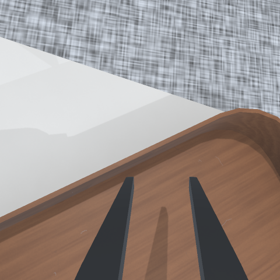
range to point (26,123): 0.197 meters
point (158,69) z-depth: 0.221 meters
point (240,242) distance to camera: 0.197 meters
